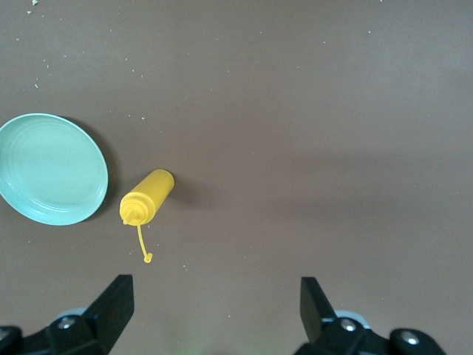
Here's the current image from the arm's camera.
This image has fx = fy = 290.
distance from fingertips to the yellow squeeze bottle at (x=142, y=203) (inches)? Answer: approximately 9.6 inches
